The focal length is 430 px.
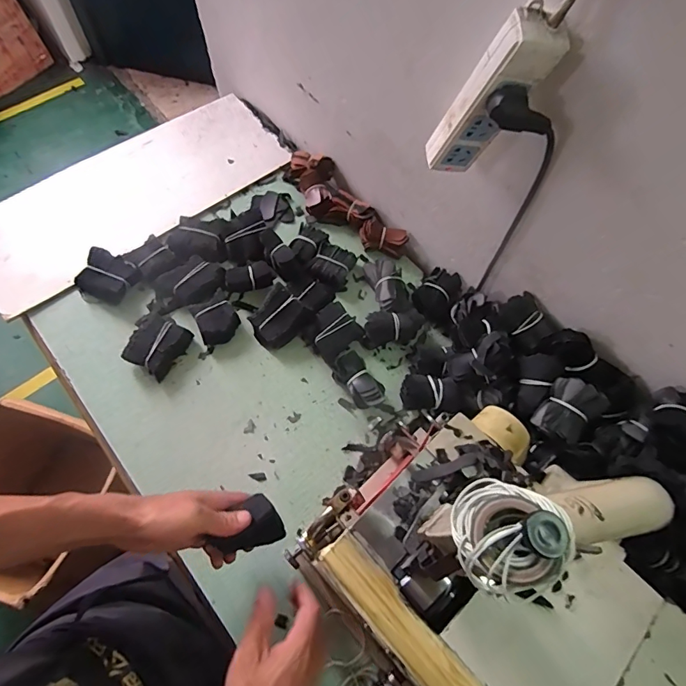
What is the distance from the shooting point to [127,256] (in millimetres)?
681

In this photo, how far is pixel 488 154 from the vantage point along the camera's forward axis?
19.91 inches

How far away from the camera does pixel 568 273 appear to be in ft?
1.696

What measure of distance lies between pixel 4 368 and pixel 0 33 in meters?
1.501

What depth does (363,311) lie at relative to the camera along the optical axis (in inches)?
27.13

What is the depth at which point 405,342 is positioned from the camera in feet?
2.163

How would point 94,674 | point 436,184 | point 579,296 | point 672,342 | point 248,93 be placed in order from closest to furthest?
point 94,674 → point 672,342 → point 579,296 → point 436,184 → point 248,93

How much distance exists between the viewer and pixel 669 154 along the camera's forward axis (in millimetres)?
384

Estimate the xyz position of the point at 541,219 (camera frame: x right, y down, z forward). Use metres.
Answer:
(0.231, -0.145, 0.508)

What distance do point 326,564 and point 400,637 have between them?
0.293 ft

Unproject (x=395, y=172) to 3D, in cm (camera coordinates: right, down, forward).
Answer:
(7.8, -25.6, 64.9)

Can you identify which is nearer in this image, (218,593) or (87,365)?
(218,593)

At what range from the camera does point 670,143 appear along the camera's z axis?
37.8cm

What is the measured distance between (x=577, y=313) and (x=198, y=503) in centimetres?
49.0

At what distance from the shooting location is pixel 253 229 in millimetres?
698

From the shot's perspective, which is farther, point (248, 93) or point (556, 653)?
point (248, 93)

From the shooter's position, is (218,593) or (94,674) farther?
(218,593)

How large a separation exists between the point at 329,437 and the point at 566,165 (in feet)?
1.408

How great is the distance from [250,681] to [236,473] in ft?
0.779

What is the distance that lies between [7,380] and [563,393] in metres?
1.637

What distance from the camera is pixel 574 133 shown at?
16.68 inches

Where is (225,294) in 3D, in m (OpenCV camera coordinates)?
(-0.185, -0.077, 0.677)

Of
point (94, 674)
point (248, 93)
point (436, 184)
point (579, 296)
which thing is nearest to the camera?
point (94, 674)
